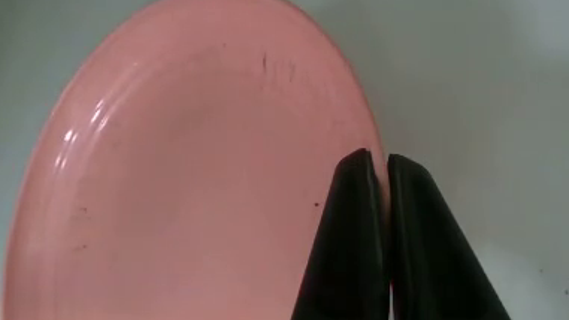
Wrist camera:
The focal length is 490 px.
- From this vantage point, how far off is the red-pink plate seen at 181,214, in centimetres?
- About 18.3 cm
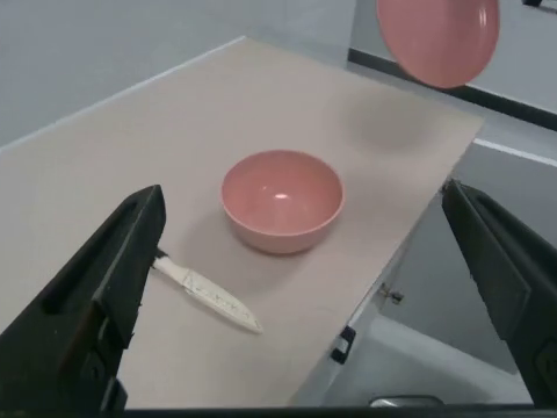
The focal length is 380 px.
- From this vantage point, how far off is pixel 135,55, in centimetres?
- About 72.5 cm
